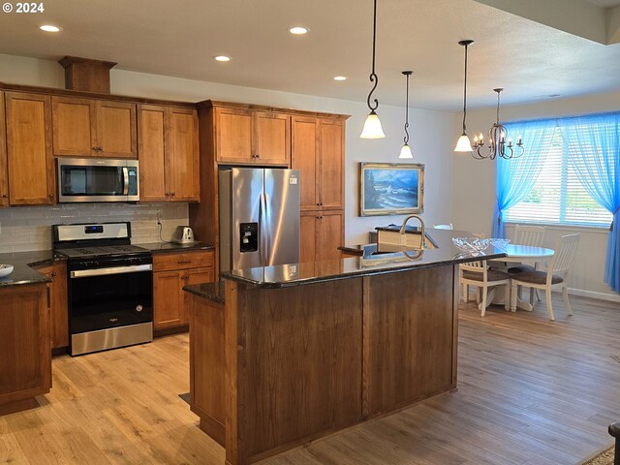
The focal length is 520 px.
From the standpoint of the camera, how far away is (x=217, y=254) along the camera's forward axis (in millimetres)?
5379

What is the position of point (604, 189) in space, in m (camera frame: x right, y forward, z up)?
(3.79, 6.71, 0.56)

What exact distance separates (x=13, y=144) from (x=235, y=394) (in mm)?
3152

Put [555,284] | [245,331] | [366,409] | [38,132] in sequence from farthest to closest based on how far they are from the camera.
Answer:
1. [555,284]
2. [38,132]
3. [366,409]
4. [245,331]

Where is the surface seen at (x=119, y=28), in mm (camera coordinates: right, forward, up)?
(-1374, 3756, 1472)

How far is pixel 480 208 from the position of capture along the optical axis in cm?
822

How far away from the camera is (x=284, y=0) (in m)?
3.16

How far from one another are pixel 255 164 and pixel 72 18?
8.01 feet

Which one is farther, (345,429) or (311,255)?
(311,255)

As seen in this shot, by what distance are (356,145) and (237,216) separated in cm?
267

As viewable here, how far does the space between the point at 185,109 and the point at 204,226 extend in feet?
4.01

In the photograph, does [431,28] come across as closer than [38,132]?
Yes

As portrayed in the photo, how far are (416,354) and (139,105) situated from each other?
3.49m

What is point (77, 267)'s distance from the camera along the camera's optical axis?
452cm

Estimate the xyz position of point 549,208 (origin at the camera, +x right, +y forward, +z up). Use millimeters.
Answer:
(3396, 7371, 336)

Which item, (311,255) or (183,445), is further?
(311,255)

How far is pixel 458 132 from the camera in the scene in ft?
28.1

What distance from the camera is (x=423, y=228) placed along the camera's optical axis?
12.6 ft

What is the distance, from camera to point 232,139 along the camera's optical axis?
5414mm

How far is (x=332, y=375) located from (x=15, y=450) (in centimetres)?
186

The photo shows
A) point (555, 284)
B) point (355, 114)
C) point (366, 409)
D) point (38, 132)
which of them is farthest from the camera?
point (355, 114)

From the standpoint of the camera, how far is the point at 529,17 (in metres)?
3.53

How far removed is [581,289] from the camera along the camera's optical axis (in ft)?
23.2
